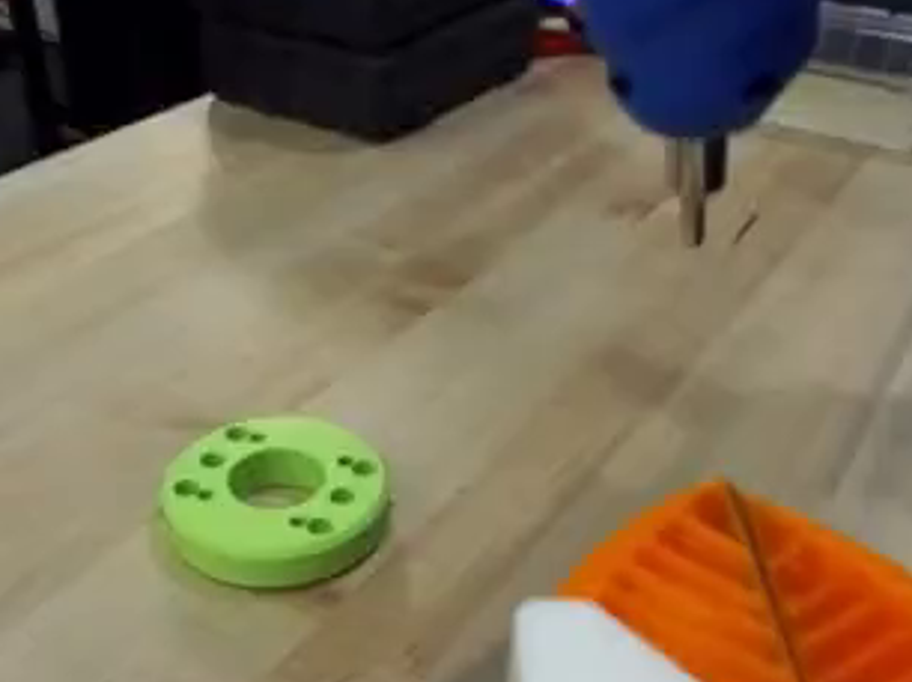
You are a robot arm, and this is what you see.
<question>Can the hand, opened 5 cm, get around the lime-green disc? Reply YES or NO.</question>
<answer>NO</answer>
